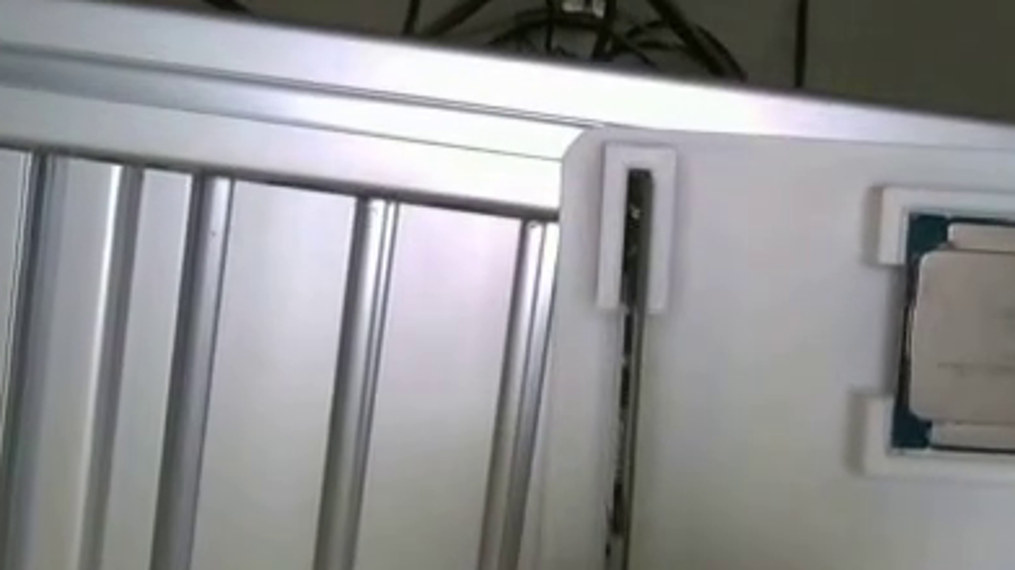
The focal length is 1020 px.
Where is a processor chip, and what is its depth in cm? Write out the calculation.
Pixel: (1005, 299)
Edge pixels: (995, 452), (1010, 225)
Apparent size = √((1010 - 995)² + (452 - 225)²) = 227 px
Physical size ≈ 5.0 cm
Depth = focal length × physical size / apparent size = 1020 × 5.0 / 227 = 22.5 cm
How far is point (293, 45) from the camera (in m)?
0.241
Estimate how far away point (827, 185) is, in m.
0.233
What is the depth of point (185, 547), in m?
0.246
